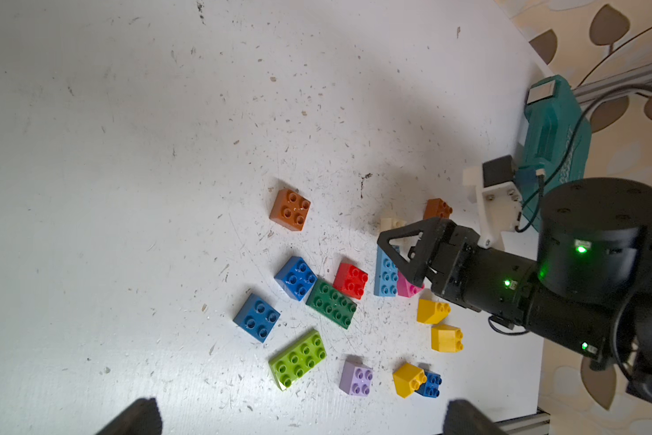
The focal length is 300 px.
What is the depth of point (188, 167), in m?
0.27
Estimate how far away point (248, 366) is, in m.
0.30
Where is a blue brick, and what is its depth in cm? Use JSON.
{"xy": [258, 318], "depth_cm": 28.6}
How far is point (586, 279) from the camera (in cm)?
20.0
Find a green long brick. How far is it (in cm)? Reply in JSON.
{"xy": [305, 353], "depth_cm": 32.1}
